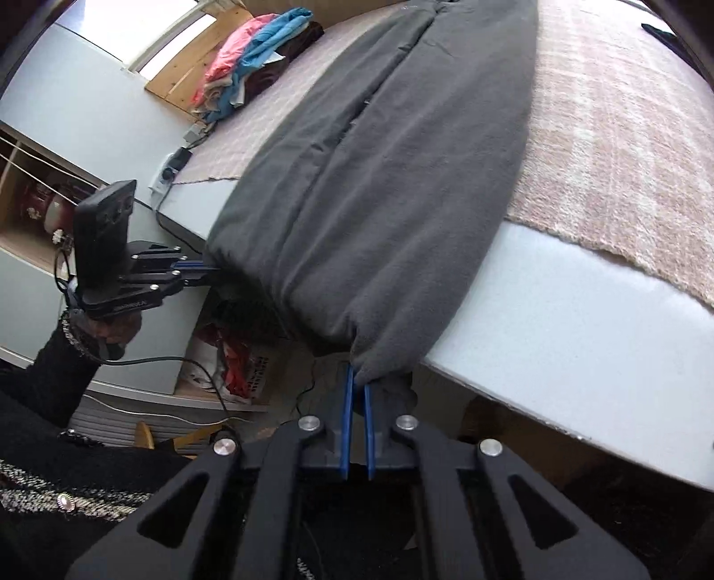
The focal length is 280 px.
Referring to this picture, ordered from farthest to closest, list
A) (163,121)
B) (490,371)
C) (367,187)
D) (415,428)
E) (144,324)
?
(144,324), (163,121), (367,187), (490,371), (415,428)

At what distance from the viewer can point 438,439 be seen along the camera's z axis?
0.221ft

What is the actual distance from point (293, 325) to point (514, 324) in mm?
116

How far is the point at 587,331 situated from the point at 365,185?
129 millimetres

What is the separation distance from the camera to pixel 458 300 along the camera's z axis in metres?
0.10

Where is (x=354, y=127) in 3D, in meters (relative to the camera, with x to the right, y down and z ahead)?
(-0.002, -0.120, 0.167)

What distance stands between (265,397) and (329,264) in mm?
1305

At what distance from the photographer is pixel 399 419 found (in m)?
0.08

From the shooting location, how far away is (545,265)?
0.09 metres

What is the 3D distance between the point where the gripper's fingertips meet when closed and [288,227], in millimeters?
103

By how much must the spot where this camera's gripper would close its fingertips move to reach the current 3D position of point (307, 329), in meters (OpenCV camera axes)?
(-0.028, -0.020, 0.018)

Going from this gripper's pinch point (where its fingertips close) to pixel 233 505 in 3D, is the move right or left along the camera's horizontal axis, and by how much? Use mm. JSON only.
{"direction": "left", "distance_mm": 33}

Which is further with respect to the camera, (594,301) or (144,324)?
(144,324)

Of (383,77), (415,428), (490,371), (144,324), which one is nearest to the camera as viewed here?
(415,428)

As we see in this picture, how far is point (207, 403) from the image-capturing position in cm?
105.3

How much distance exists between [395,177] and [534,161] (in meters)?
0.08

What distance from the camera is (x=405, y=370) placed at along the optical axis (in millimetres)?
104

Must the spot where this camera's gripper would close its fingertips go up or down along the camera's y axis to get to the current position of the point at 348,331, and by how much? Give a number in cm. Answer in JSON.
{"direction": "up", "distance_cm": 2.2}

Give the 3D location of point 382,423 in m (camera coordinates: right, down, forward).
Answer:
(0.008, 0.039, 0.079)

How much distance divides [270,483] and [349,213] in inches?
5.07

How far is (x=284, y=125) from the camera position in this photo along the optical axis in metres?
0.24

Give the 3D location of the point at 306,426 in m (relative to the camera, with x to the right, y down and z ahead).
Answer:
(-0.015, 0.038, 0.075)

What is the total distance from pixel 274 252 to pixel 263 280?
1.9cm

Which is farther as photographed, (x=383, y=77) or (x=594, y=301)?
(x=383, y=77)

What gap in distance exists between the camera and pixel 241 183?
0.765 ft

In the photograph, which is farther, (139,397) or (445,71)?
(139,397)

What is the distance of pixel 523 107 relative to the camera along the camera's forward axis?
108 mm
